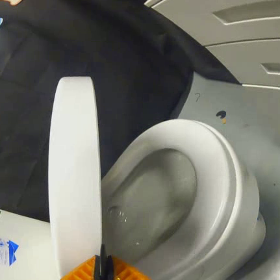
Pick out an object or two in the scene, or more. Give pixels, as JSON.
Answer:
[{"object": "open seat", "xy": [228, 186]}, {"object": "white toilet lid", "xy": [74, 173]}, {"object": "bowl", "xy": [156, 199]}]

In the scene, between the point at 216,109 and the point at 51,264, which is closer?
the point at 51,264

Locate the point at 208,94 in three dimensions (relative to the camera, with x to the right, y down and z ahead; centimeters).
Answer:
(37.5, -28.8, 109.4)

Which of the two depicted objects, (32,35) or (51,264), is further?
(32,35)

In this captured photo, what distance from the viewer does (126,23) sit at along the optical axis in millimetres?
1003

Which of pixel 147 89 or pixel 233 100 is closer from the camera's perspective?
pixel 233 100

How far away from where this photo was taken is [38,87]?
35.97 inches

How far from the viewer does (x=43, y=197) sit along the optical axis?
98.7 centimetres

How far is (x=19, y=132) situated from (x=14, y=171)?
9.02 inches

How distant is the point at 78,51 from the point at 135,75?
0.327 meters

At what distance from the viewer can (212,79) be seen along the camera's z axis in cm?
114.8

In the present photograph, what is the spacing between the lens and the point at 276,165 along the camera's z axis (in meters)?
0.583

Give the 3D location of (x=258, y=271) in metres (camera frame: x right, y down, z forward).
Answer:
(0.352, 0.388, 0.408)

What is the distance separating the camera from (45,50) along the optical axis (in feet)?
2.937

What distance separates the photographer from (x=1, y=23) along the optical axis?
775 millimetres

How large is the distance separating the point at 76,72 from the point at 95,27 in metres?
0.319

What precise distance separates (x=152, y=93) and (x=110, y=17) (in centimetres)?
55.2

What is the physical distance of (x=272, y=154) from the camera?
2.019 ft
